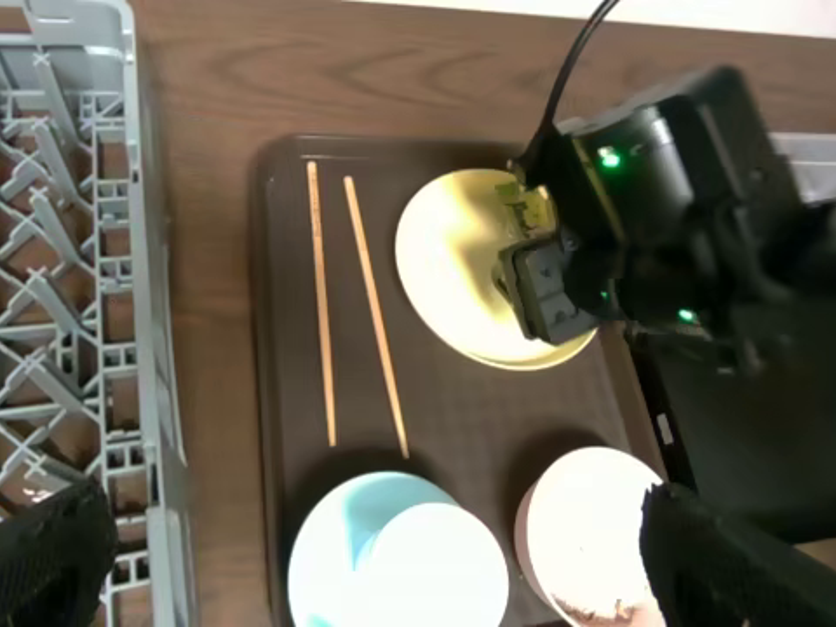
To line up with the black tray at (495, 420), the gripper should sidestep right.
Direction to move the gripper sideways, away from the yellow plate at (457, 225): left.
Vertical direction in the photo, the black tray at (495, 420) to the yellow plate at (457, 225): up.
